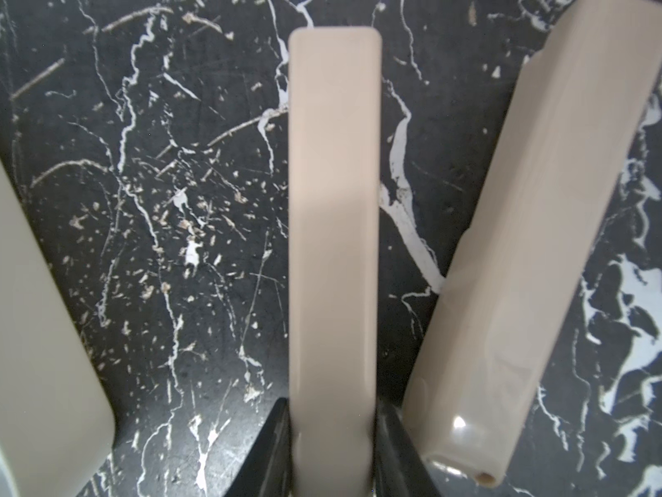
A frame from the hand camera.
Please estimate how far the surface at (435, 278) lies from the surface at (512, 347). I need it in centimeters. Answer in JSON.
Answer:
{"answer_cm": 3.8}
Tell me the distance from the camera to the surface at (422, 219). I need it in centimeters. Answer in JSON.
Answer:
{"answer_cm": 11.2}
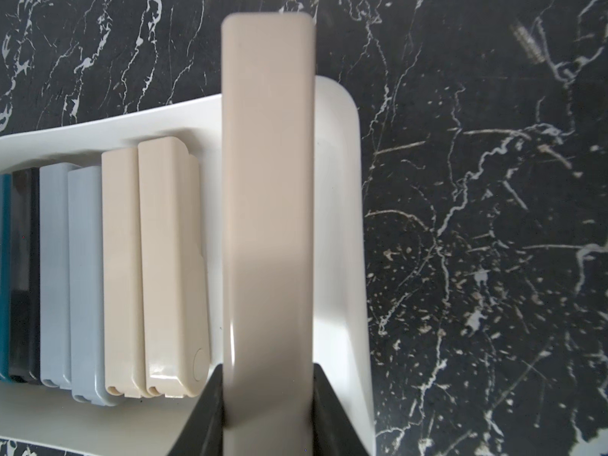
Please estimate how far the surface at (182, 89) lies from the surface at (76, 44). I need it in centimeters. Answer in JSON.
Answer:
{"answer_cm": 12.9}
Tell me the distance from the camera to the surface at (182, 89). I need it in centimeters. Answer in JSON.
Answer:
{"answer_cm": 19.1}
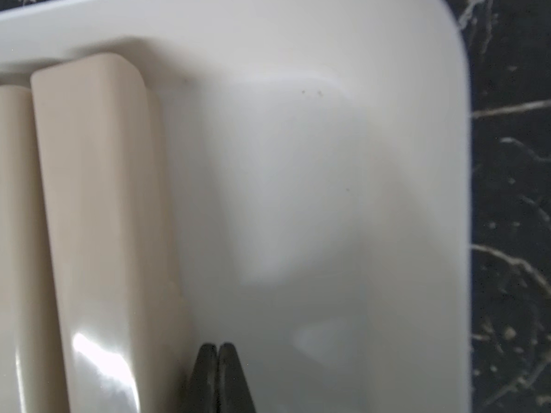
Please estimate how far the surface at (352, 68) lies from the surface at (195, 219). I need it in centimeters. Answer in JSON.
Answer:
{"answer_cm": 6.7}
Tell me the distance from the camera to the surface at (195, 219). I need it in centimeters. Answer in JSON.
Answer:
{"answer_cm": 10.6}
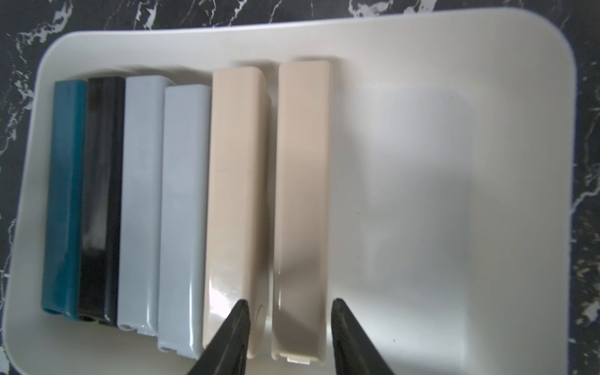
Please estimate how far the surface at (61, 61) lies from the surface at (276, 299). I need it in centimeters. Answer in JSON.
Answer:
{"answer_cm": 18.2}
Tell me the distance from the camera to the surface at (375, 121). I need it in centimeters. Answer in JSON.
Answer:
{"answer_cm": 13.2}
